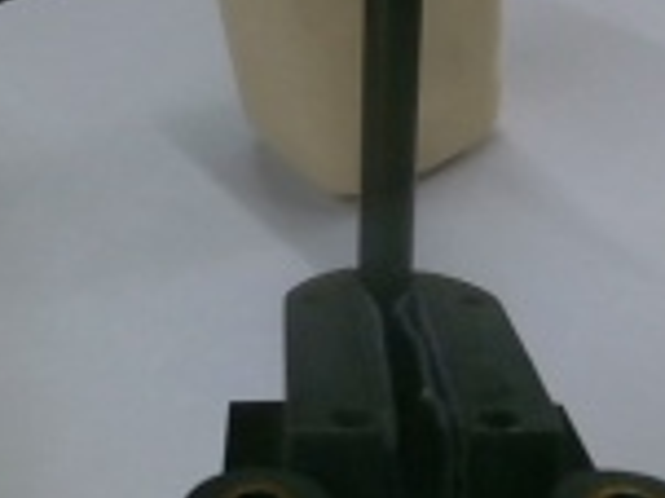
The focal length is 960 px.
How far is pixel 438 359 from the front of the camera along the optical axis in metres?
0.091

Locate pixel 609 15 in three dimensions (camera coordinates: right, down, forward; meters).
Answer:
(0.122, -0.103, 0.433)

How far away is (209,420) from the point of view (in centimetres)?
29.0

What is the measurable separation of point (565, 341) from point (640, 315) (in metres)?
0.026

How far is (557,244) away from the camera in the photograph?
1.077 ft

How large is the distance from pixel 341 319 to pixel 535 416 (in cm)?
2.7

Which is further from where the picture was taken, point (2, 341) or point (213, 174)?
point (213, 174)

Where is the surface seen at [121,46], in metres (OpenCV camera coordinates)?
(-0.106, -0.100, 0.477)

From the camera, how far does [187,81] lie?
444mm

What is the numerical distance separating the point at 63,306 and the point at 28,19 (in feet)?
0.781

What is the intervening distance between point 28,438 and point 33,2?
1.037ft

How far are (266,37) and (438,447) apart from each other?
265mm

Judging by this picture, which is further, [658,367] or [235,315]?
[235,315]

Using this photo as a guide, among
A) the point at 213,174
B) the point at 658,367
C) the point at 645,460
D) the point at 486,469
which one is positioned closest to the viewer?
the point at 486,469

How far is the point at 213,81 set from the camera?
440 millimetres

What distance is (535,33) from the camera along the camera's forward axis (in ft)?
1.414

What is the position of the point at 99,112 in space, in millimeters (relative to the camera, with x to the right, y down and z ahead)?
(-106, -61, 432)

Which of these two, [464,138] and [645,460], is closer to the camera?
[645,460]

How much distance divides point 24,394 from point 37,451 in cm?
2.6

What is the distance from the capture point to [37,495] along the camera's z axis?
0.276m

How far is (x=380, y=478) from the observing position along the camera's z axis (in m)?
0.079

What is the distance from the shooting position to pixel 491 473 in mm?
79

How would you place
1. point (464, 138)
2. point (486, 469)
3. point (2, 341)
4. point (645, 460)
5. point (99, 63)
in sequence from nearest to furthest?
point (486, 469)
point (645, 460)
point (2, 341)
point (464, 138)
point (99, 63)
